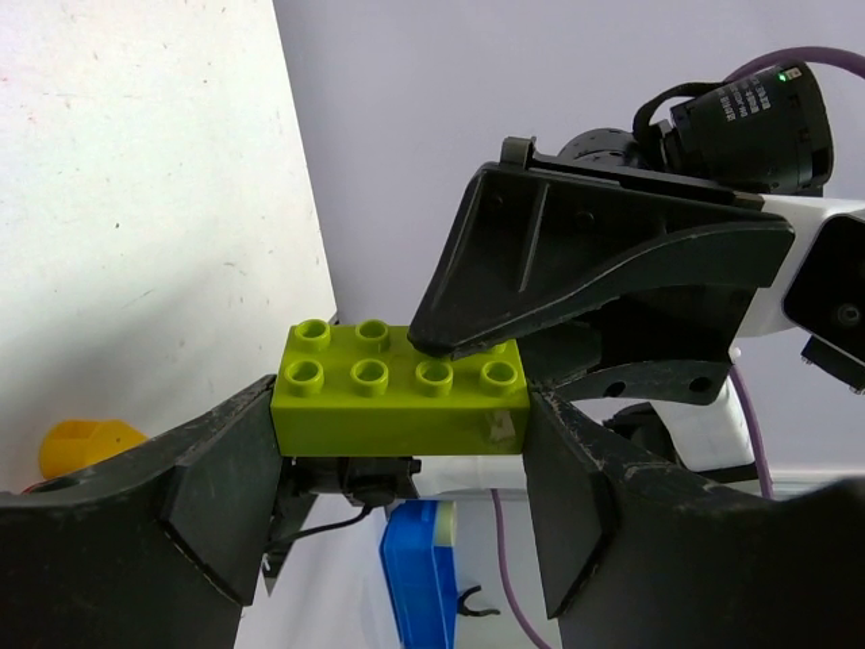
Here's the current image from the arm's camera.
### Determine the length of the lime eight-stud brick. Measure in centimetres.
6.2

### Judging by the image, how wide do you think the lime eight-stud brick is? Measure in centimetres.
3.5

### The lime eight-stud brick is how far from the camera? Measure in centimetres.
12.7

